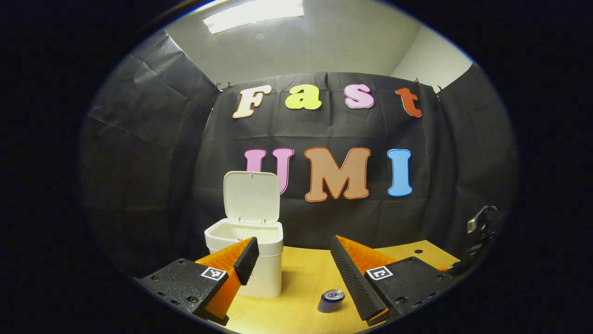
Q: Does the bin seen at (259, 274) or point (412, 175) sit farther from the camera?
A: Point (412, 175)
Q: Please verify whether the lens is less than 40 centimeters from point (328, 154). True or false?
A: False
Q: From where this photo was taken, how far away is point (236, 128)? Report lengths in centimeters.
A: 88.8 centimeters
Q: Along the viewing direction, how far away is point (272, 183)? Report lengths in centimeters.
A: 45.6 centimeters
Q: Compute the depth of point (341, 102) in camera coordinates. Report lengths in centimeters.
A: 75.2 centimeters
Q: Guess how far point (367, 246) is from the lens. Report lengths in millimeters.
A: 630 millimeters
